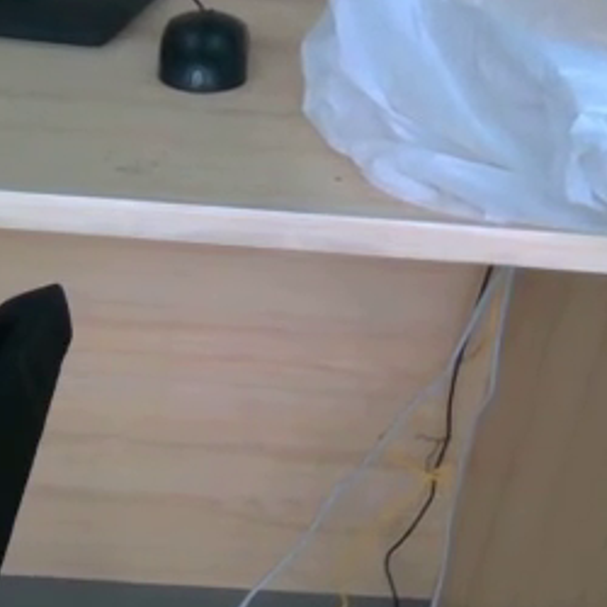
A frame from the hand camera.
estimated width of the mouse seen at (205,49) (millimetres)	48
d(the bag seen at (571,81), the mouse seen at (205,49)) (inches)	10.0
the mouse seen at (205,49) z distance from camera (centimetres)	45.2
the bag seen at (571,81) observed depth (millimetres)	262
